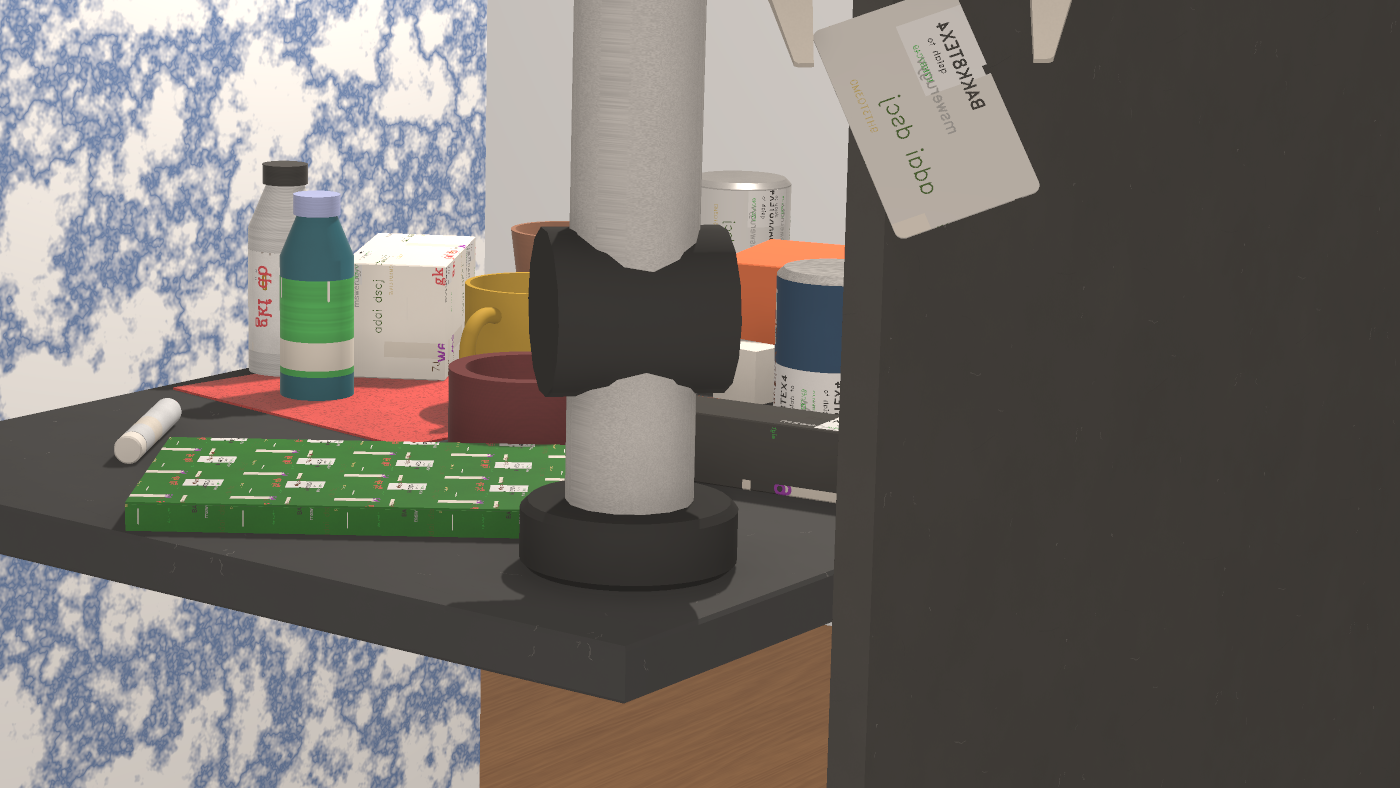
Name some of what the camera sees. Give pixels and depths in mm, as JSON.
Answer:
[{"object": "marker", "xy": [147, 431], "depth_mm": 1863}, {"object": "book", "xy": [340, 487], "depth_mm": 1732}]

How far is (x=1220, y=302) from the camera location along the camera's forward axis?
65.09 inches

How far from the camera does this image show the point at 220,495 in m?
1.708

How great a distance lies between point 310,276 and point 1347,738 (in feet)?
2.303

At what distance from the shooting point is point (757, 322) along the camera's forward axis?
2082 millimetres

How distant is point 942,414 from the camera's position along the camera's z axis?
143.0 centimetres

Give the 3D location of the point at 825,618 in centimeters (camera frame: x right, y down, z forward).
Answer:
(6.5, 11.7, 164.4)

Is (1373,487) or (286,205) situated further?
(286,205)

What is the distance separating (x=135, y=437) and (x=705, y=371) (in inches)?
16.18

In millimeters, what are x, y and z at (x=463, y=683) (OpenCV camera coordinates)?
(-215, 264, 2875)

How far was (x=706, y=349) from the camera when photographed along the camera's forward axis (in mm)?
1591

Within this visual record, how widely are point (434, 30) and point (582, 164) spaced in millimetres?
1161

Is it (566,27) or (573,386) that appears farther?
(566,27)

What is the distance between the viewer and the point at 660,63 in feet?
5.119

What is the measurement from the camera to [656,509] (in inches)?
63.45

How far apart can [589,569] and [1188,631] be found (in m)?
0.328

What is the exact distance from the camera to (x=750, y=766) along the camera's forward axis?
412.5 centimetres

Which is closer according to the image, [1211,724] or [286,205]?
[1211,724]
